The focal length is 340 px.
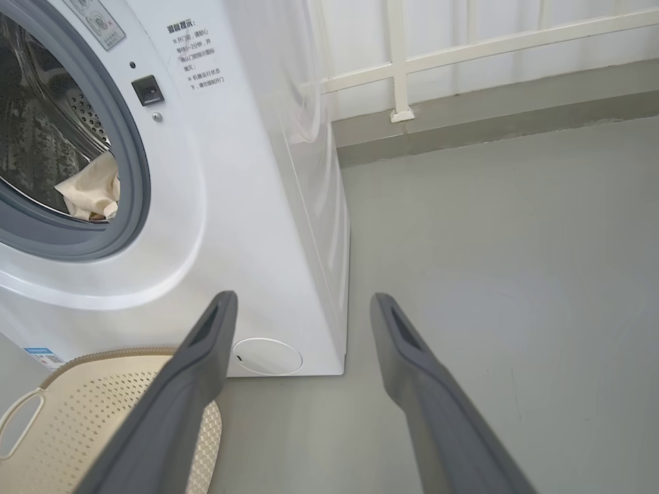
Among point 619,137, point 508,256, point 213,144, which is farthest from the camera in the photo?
point 619,137

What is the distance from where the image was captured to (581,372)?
1.531 feet

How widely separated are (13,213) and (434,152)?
0.969m

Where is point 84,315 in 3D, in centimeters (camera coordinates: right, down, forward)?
(-36.9, 10.5, 46.6)

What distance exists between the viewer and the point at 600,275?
57.5 cm

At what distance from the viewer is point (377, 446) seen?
1.467 ft

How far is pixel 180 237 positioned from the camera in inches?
14.80

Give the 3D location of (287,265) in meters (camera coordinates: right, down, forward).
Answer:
(-0.047, 0.021, 0.375)

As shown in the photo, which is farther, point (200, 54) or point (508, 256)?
point (508, 256)

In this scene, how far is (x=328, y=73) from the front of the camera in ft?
3.129

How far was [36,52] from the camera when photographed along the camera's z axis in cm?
51.8

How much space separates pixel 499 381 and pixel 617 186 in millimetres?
525

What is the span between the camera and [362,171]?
1.037 meters

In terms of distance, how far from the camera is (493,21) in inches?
35.46

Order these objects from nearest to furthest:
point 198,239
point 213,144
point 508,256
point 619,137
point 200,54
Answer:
point 200,54
point 213,144
point 198,239
point 508,256
point 619,137

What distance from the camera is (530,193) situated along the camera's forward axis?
77.3 cm

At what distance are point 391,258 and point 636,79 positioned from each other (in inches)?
32.72

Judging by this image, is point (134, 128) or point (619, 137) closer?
point (134, 128)

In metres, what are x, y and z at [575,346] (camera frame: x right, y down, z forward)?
(0.340, 0.139, 0.494)

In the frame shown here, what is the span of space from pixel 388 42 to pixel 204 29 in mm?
843

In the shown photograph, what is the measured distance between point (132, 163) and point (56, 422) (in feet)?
1.492

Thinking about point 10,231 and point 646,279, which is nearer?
point 10,231

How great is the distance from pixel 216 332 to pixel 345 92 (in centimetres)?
110.2
